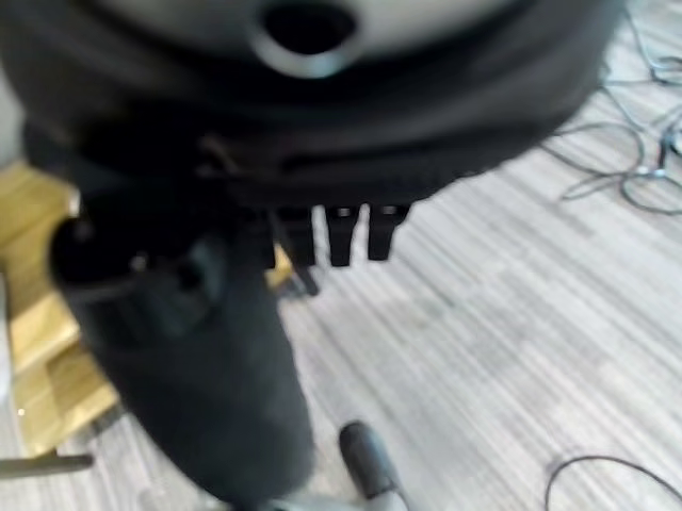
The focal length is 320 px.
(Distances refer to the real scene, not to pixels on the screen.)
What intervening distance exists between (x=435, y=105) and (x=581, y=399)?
0.646 meters

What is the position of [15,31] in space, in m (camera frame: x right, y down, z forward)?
(-0.040, -0.029, 0.038)

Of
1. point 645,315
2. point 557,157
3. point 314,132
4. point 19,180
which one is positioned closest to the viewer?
point 314,132

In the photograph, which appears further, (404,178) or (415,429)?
(415,429)

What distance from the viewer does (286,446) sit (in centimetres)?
9.2

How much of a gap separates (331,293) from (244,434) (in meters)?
0.598

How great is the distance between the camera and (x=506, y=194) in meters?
0.701

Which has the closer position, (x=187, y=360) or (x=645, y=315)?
(x=187, y=360)

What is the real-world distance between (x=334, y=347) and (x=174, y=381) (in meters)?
0.577

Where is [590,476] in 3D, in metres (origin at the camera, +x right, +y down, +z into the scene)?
(0.375, 0.317, 0.471)

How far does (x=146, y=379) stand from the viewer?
0.064m

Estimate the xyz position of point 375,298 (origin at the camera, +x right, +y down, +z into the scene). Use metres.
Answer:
(0.072, 0.068, 0.653)

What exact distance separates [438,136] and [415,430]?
583 mm

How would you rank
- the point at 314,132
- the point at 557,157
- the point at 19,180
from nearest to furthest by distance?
the point at 314,132 < the point at 19,180 < the point at 557,157

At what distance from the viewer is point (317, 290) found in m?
0.653

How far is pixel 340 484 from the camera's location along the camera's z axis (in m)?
0.527

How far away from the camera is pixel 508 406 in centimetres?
53.0

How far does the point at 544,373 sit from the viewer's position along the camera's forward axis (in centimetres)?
54.2

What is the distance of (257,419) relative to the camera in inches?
3.17

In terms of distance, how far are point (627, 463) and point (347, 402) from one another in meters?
0.433

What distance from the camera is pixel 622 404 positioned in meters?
0.500

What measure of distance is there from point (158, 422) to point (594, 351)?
67.6 centimetres
